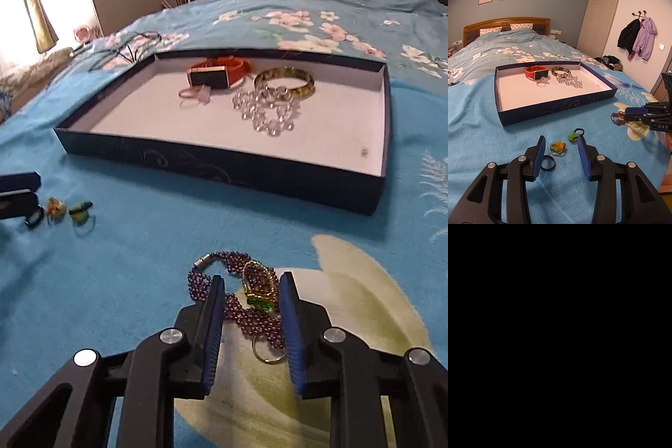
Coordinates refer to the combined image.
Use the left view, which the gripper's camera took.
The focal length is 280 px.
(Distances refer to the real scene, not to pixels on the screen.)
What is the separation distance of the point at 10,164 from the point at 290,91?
0.348 meters

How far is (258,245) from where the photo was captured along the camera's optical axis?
15.8 centimetres

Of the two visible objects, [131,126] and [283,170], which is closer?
[283,170]

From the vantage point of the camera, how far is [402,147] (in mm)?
184

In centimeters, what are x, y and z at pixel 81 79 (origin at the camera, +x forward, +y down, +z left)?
(42.5, -26.0, 26.8)

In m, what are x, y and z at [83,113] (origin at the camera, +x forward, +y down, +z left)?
(0.269, -0.119, 0.158)

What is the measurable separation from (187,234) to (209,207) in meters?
0.023

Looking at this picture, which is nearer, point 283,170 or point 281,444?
point 281,444

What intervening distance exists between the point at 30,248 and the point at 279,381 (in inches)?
8.03

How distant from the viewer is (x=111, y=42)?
0.920 metres

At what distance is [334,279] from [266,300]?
37mm

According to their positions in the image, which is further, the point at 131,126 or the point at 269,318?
the point at 131,126

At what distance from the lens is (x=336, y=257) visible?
0.471 ft

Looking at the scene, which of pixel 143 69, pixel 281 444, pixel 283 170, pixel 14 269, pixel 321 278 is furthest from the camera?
pixel 143 69

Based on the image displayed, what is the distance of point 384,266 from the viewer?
0.437 feet

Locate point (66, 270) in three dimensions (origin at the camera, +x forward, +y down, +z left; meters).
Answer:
(0.171, 0.032, 0.109)

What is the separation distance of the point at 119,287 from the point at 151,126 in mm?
165

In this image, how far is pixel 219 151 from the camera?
0.168 meters

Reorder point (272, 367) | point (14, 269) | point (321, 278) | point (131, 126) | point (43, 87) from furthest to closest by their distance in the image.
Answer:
1. point (43, 87)
2. point (131, 126)
3. point (14, 269)
4. point (321, 278)
5. point (272, 367)

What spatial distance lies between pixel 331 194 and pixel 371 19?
100.1cm

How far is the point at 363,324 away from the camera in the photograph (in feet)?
0.388

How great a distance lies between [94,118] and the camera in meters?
0.285

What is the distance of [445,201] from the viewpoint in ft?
0.484
